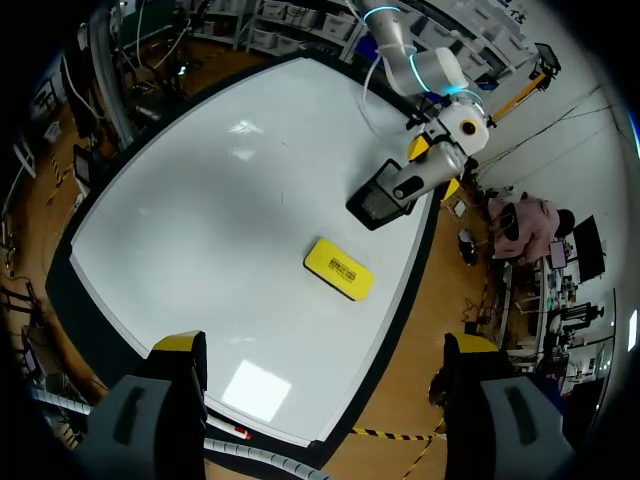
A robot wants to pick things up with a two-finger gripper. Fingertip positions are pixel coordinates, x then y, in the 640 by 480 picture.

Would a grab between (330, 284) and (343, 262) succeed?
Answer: No

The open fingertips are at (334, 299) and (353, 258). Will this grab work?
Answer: Yes

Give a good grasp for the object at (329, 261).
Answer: [[331, 301], [355, 256]]

